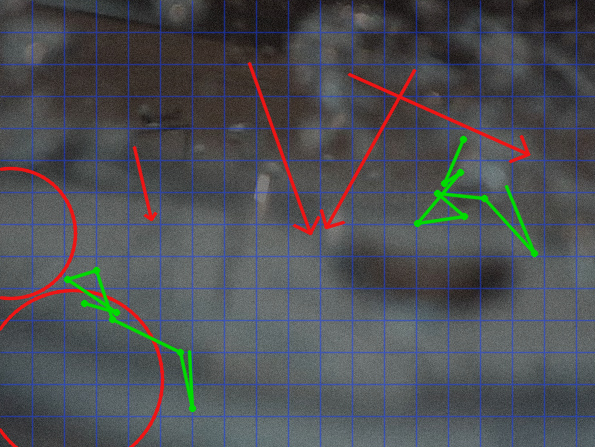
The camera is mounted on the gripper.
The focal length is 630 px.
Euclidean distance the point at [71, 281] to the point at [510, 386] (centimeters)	15.4
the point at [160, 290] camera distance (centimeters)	22.2
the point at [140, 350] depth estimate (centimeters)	20.2
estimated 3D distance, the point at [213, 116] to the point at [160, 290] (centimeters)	11.9
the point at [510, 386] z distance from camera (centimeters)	21.9
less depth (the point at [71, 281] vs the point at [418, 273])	point at [71, 281]
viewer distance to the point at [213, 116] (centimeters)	31.3
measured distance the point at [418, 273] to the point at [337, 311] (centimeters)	4.3
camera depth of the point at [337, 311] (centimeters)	23.0
